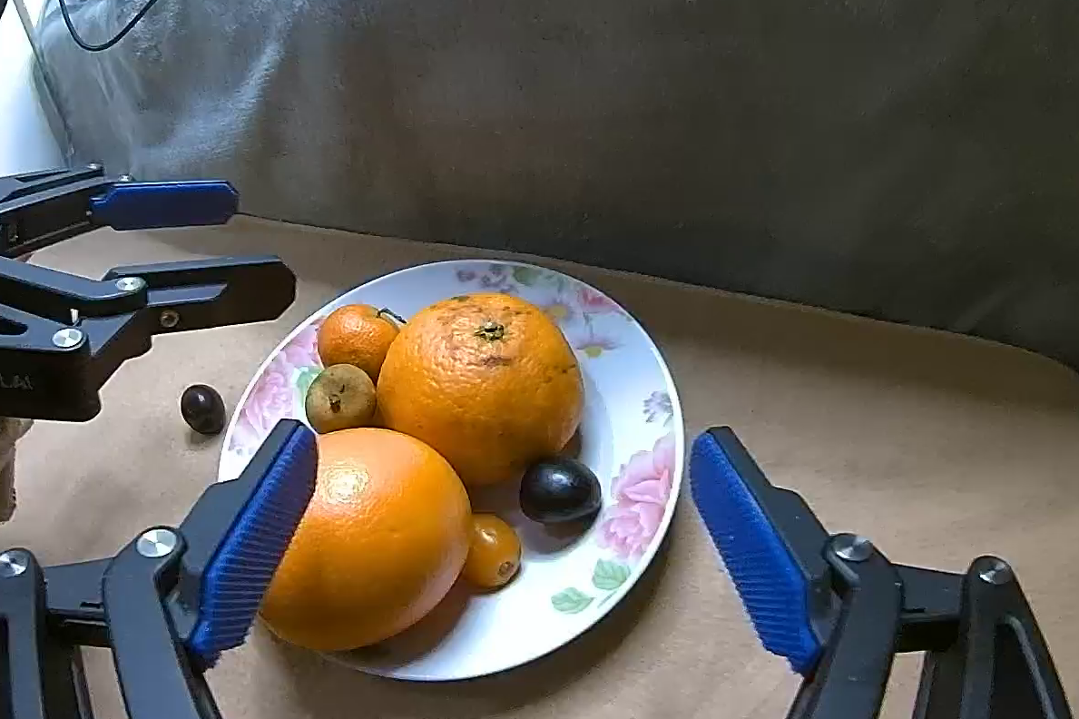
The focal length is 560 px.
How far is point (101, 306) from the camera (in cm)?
10.7
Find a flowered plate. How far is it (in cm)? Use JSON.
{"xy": [573, 575], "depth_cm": 15.8}
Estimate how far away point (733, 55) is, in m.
0.166
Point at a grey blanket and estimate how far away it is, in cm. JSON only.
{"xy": [840, 95], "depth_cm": 15.7}
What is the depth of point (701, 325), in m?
0.230
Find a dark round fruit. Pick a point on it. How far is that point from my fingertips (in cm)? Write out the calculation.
Where the fingertips would meet: at (503, 437), depth ≈ 12.9 cm
Dark round fruit: at (558, 488), depth ≈ 17.1 cm
Ahead = object depth − fingertip depth = 17.1 − 12.9 = 4.2 cm
Right of the fingertips ≈ 1.8 cm
Down from the fingertips ≈ 3.0 cm
Distance = √(ahead² + right² + down²) = √(4.2² + 1.8² + 3.0²) = 5.5 cm
